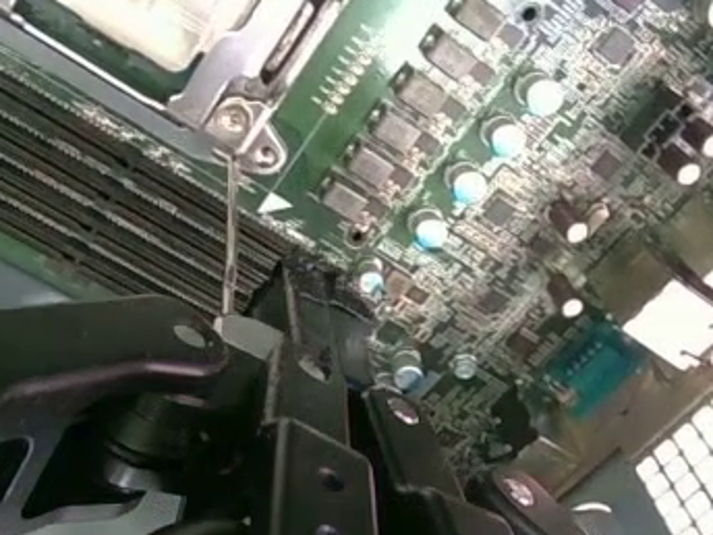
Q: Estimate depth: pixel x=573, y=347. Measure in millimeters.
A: It's 240 mm away.
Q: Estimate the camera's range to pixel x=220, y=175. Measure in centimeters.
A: Its depth is about 20.8 cm.
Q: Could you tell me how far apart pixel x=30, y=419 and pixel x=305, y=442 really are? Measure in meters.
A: Roughly 0.032 m in a straight line.
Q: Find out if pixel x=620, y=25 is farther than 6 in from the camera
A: yes
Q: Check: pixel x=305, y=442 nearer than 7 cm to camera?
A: no
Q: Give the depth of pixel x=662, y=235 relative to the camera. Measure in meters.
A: 0.223 m, roughly.
